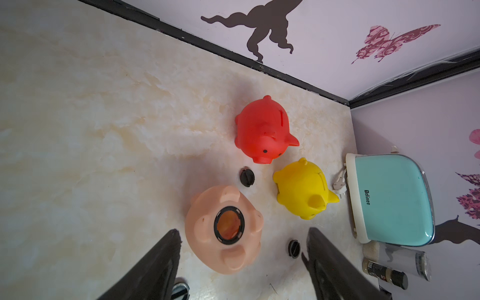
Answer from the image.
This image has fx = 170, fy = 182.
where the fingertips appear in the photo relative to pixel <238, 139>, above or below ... below
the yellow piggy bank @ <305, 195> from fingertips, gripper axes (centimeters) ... 13.0 right, 15.2 down and 19.6 forward
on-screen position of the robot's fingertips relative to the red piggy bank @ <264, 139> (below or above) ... below
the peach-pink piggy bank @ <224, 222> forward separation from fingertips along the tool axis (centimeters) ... 9.3
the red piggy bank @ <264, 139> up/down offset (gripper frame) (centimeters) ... 3.6 down
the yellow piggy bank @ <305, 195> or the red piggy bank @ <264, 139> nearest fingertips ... red piggy bank
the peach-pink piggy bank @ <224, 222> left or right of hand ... left
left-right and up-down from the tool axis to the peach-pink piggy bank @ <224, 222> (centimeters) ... 2.3 left and 10.1 down
